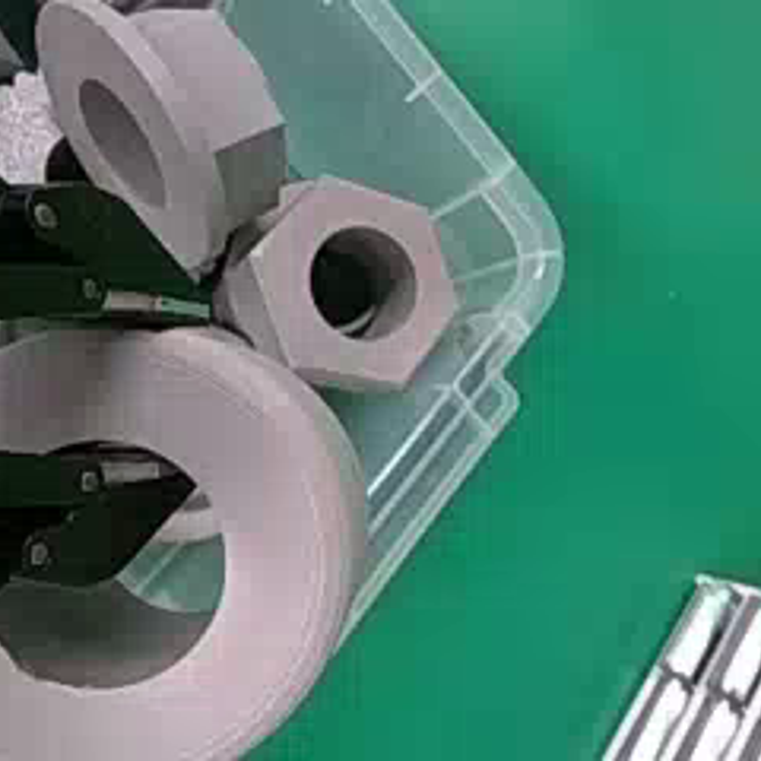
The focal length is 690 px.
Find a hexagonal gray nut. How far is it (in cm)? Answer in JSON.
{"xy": [347, 220], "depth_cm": 29.7}
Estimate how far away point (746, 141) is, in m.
0.594
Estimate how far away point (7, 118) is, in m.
0.276
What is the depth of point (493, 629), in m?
0.448
